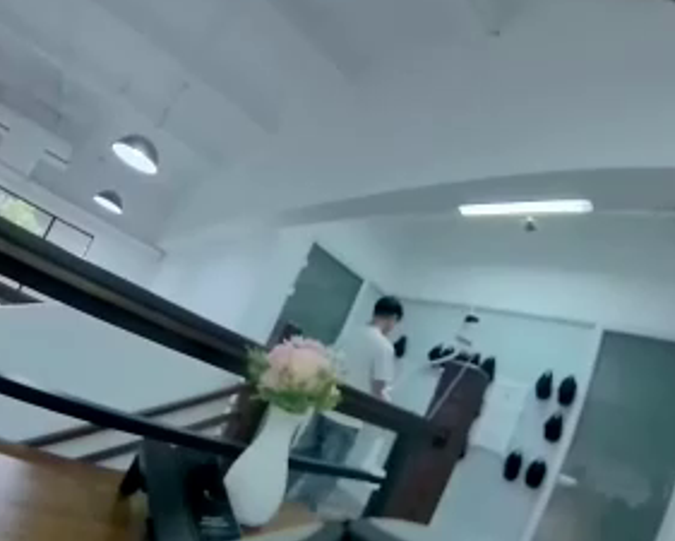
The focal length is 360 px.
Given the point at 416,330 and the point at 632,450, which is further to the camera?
the point at 416,330

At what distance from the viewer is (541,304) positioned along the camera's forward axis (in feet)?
12.48

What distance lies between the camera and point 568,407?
10.741 feet

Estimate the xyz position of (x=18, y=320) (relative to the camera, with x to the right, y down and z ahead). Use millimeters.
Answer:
(-1760, 197, 1595)

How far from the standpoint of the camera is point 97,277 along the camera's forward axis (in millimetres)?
653

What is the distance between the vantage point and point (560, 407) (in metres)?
3.31

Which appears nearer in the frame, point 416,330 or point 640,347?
point 640,347

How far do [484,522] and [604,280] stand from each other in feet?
9.64

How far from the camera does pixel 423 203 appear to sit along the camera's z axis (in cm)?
263.9

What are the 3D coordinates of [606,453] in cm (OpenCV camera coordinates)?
(273.2, 169.3, 282.9)

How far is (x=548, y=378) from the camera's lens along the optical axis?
3.52 meters

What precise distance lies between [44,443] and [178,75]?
14.113 ft

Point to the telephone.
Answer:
(186, 501)

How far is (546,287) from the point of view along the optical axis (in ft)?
12.58

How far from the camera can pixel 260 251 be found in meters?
4.13

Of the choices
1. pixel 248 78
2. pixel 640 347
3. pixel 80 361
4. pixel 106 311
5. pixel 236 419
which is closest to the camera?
pixel 106 311

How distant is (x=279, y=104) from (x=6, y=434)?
4415 millimetres

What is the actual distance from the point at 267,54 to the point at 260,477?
4.43 meters
